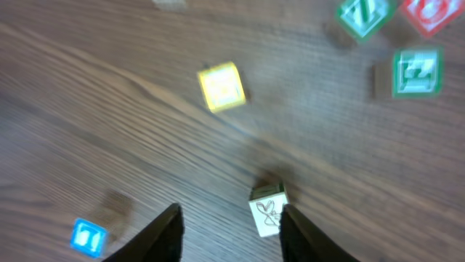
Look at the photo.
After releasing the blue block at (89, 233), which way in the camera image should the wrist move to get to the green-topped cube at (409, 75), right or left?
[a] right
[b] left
a

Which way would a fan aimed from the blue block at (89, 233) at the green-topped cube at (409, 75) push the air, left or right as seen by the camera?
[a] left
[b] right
b

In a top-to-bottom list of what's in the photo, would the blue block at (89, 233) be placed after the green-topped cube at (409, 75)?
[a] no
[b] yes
b

